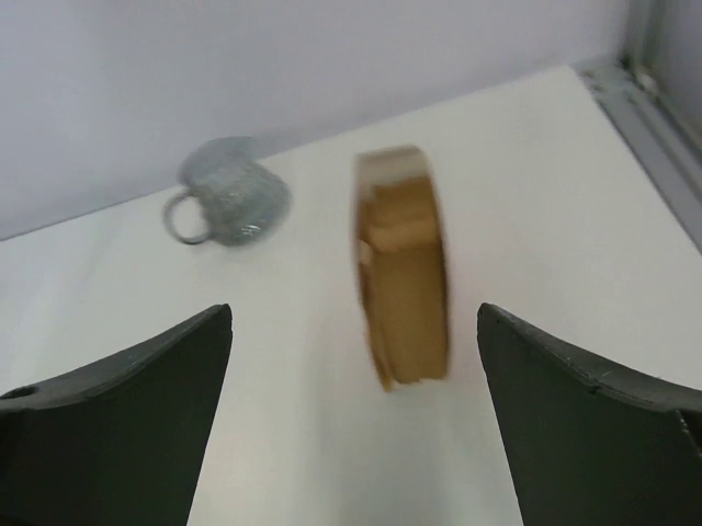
As far as I can tell, the surface at (x=653, y=369) is 0.29 metres from the camera.
The 3D distance between the surface at (x=653, y=369) and the surface at (x=344, y=354) comes to 0.23 metres.
The distance separating the surface at (x=499, y=163) and the surface at (x=599, y=167) is roughly 0.09 metres.
In the depth comparison of the surface at (x=344, y=354) and the surface at (x=556, y=80), the closer one is the surface at (x=344, y=354).
From the viewpoint of this photo, the surface at (x=286, y=459) is 0.34 metres away.
